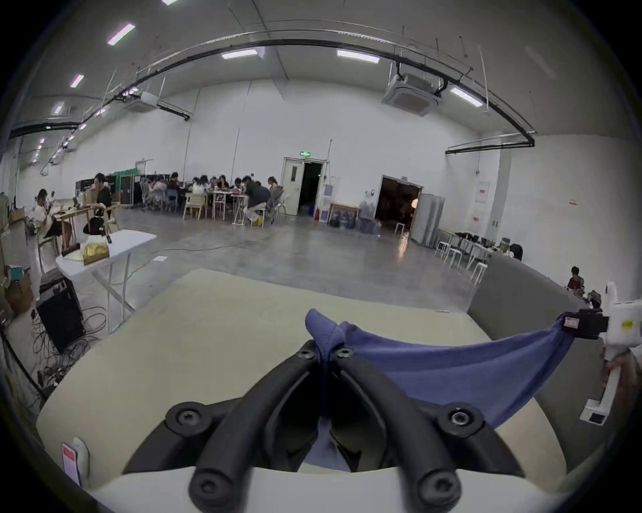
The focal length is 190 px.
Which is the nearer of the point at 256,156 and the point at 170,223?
the point at 170,223

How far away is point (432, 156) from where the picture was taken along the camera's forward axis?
5772 mm

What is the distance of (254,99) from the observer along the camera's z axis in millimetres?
5219

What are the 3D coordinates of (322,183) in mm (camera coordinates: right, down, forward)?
(30, -2571, 6324)

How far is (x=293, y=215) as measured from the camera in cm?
680.8

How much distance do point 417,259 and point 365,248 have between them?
136.5 cm

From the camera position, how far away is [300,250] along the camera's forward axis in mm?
3450

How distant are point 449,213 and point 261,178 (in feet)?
24.303

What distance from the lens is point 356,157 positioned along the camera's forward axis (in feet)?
19.707

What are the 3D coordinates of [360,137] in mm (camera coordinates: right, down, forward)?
(1376, -4211, 5733)

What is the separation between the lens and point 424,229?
5.848 metres

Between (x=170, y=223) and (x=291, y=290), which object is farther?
(x=170, y=223)

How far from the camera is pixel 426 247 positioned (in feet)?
19.469

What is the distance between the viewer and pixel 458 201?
623.8cm

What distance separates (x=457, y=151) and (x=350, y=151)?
12.937ft

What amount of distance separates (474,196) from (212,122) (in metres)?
10.991

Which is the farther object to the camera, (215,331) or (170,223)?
(170,223)
